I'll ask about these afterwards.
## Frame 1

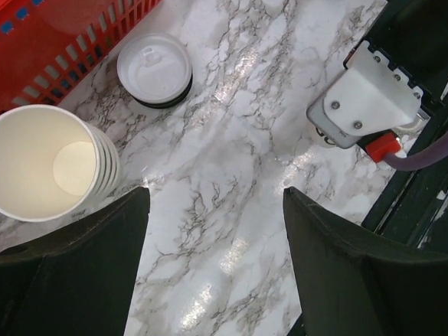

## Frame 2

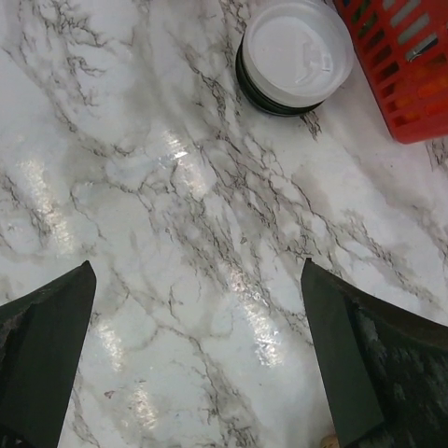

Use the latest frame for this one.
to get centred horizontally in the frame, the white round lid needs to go left.
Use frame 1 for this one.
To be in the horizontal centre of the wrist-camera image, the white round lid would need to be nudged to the right.
